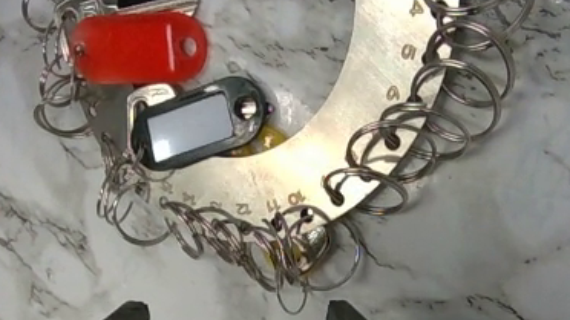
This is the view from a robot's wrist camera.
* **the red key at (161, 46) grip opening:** 21mm
